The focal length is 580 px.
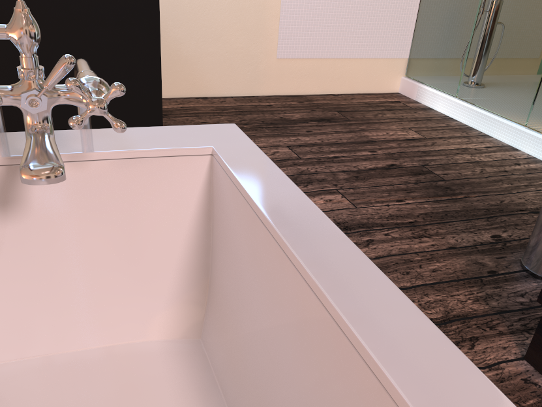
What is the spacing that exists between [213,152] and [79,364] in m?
0.47

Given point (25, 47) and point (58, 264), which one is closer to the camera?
point (25, 47)

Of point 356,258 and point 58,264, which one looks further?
point 58,264

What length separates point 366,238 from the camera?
7.40 ft

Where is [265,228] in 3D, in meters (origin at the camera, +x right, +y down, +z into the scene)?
(-0.01, 0.04, 0.83)

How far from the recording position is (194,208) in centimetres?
112

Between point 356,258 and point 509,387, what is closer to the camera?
point 356,258

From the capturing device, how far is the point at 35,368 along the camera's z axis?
105 cm

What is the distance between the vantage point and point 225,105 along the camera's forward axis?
3.92 metres

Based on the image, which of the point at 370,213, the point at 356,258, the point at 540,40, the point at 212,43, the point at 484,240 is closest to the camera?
the point at 356,258

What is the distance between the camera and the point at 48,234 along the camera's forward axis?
3.41ft

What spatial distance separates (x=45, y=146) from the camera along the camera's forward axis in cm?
77

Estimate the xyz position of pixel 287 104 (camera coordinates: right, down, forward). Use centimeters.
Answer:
(11, -68, 404)

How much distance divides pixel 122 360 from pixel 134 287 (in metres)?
0.14

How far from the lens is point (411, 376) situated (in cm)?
54

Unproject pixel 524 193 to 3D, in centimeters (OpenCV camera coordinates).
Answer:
(122, -5, 280)

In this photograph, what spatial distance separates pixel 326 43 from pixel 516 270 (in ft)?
8.50

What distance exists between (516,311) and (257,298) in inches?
50.1

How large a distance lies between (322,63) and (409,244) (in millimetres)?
2365

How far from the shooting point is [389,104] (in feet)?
13.9

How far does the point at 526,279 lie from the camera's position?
2040 mm

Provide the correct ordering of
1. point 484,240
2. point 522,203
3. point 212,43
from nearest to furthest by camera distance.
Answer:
point 484,240
point 522,203
point 212,43

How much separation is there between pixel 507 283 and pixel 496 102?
1.95 meters
